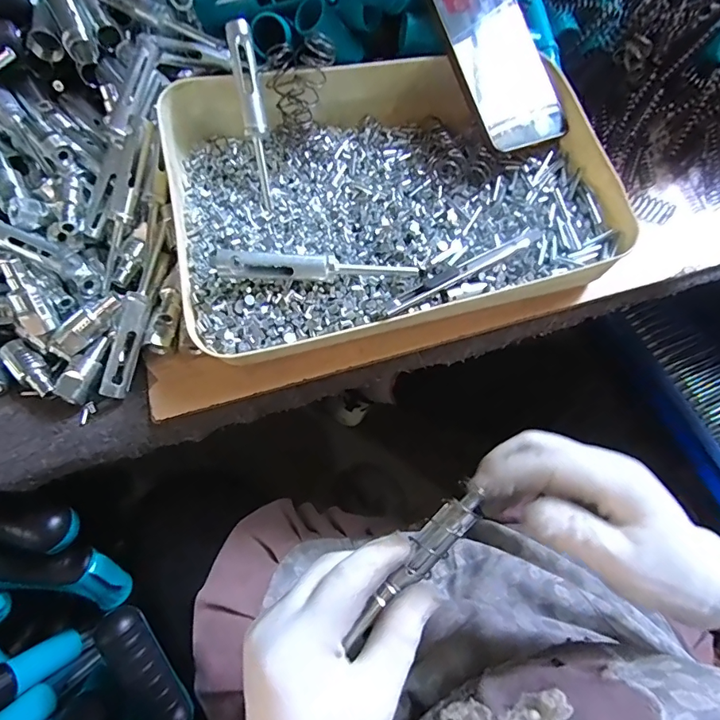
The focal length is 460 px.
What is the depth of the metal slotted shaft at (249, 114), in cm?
33.9
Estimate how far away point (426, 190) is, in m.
0.322
